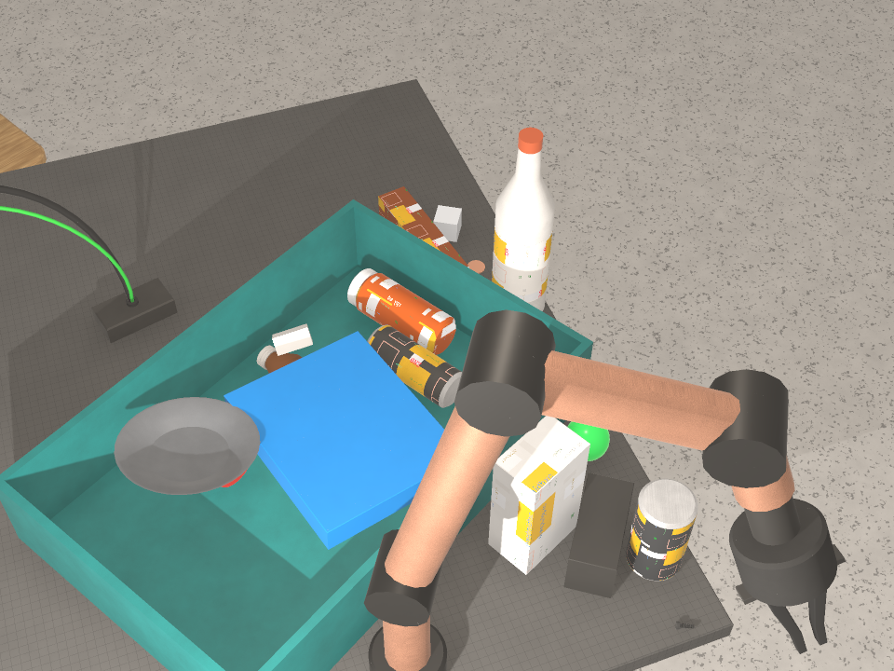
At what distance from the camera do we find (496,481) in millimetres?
1327

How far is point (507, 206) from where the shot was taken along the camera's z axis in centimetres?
152.5

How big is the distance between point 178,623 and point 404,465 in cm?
31.1

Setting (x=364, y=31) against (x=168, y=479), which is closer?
(x=168, y=479)

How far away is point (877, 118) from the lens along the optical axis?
133.77 inches

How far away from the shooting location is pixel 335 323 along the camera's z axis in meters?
1.658

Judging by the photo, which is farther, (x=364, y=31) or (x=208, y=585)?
(x=364, y=31)

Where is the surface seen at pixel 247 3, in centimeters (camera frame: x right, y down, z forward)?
(-61.9, -102.9, 373.7)

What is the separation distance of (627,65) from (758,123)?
431 millimetres

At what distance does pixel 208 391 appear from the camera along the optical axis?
157.9 cm

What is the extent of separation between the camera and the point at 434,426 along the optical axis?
1.440 m

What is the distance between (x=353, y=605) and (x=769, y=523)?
0.484 m

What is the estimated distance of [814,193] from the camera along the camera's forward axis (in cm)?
319.4

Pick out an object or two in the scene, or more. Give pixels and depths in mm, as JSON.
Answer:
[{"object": "jar", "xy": [401, 310], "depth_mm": 1600}, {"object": "can", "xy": [416, 365], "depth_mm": 1547}]

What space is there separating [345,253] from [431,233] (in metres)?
0.128

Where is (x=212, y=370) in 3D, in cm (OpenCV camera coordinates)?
(-30.5, 4.5, 156.7)

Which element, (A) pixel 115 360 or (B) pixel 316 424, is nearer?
(B) pixel 316 424

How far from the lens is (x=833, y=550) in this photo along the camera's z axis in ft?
3.400
